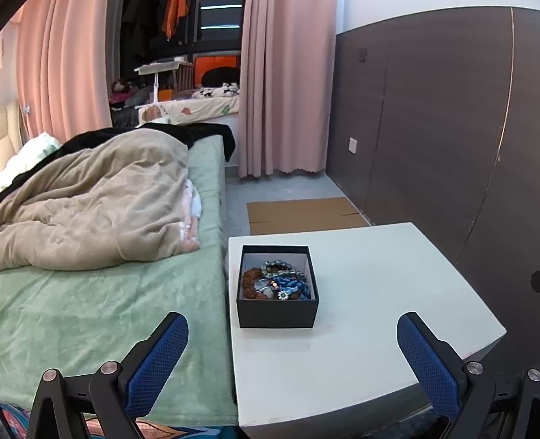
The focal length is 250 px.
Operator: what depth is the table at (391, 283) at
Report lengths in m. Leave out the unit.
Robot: 0.396
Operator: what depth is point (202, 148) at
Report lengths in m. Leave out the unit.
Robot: 1.176
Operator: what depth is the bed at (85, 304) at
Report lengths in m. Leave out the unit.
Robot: 0.338
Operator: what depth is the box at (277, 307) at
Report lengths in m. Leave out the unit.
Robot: 0.303
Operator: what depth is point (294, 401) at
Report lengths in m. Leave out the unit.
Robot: 0.230
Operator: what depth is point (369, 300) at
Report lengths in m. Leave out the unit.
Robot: 0.365
